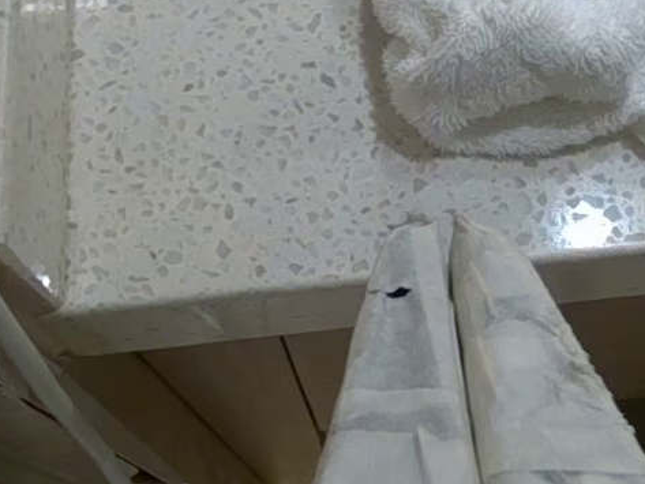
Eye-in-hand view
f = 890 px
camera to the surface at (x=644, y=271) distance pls 212 millimeters
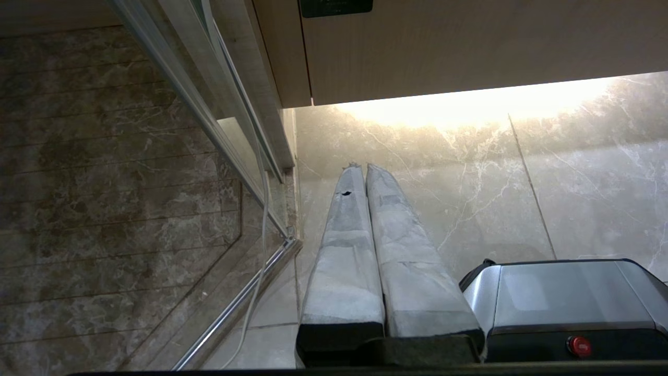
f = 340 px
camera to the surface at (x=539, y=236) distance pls 717 millimeters
